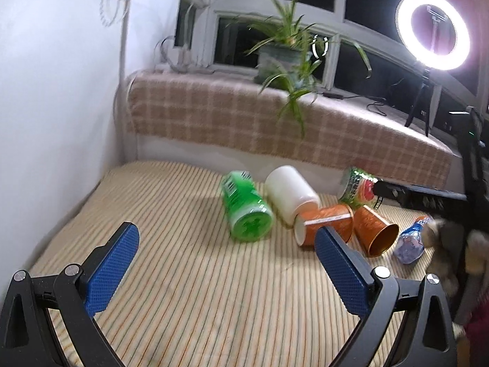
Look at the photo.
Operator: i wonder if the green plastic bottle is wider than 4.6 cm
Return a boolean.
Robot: true
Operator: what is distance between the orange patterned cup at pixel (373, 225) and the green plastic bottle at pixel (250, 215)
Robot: 21.8 cm
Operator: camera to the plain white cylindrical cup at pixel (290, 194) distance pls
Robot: 33.7 cm
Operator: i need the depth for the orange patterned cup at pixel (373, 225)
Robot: 28.7 cm
